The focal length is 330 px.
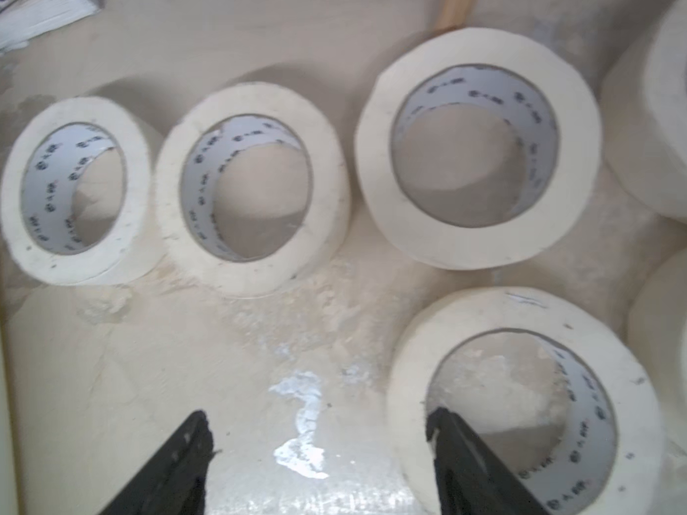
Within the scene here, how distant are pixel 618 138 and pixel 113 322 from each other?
32.9 cm

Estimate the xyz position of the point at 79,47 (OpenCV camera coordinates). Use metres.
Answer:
(-0.214, -0.158, 0.250)

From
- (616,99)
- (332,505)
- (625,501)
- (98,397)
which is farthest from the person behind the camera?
(98,397)

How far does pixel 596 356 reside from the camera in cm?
16.0

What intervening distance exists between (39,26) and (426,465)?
1.307 feet

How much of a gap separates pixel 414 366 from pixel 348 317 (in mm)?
54

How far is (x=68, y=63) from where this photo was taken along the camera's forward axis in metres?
0.25

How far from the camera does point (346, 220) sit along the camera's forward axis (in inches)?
7.80

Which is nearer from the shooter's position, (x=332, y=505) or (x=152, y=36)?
(x=332, y=505)

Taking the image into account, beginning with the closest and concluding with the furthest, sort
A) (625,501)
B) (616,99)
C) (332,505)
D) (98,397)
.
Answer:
1. (625,501)
2. (616,99)
3. (332,505)
4. (98,397)

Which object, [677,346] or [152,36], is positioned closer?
[677,346]

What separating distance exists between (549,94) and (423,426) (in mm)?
163

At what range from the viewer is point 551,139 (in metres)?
0.17

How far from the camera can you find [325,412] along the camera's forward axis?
20.9 centimetres

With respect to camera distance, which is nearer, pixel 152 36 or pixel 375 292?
pixel 375 292

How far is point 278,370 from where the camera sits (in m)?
0.21

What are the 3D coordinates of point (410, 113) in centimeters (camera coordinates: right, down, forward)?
(3.9, -7.8, 19.4)

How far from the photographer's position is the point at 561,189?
0.537 ft

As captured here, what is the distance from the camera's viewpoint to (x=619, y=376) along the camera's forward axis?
0.520ft

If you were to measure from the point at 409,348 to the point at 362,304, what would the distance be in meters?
0.05

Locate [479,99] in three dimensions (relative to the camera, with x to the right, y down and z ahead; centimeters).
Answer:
(8.1, -8.8, 20.1)

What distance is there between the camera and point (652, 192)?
182 mm

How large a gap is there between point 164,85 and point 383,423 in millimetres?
267
